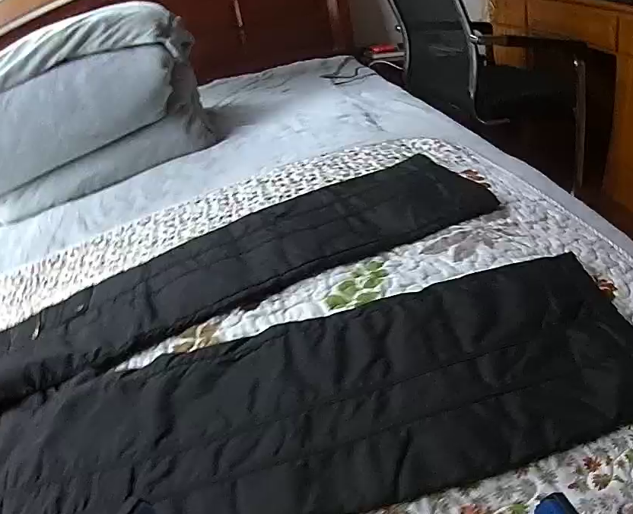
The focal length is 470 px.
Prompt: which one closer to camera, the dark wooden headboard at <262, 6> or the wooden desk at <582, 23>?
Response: The wooden desk

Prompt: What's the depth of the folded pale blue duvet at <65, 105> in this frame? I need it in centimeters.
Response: About 95.1 cm

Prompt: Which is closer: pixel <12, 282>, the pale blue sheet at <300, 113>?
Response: Pixel <12, 282>

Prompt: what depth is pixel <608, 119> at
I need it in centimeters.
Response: About 151.7 cm

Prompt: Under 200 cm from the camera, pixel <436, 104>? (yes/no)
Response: Yes

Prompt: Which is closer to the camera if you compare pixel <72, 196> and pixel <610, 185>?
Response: Pixel <72, 196>

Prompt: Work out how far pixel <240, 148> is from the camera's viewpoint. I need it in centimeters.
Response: About 104.8 cm

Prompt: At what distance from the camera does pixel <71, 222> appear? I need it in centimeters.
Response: About 95.7 cm

